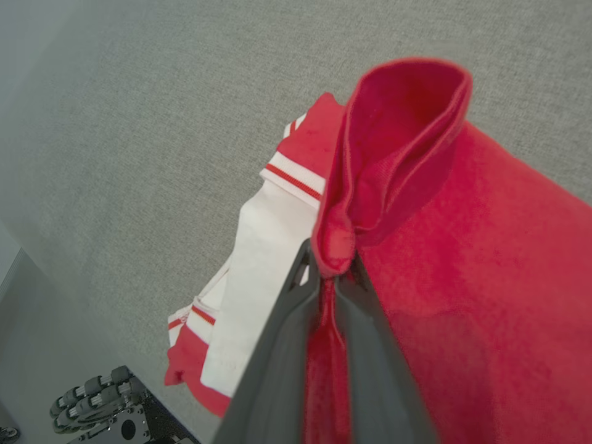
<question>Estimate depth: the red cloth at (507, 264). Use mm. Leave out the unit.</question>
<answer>119</answer>
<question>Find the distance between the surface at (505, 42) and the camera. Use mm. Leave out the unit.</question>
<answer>156</answer>
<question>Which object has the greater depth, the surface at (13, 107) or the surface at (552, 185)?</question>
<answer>surface at (13, 107)</answer>
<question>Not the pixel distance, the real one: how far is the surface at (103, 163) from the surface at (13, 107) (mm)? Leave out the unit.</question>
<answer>208</answer>
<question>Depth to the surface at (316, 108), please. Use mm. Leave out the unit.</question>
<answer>173</answer>
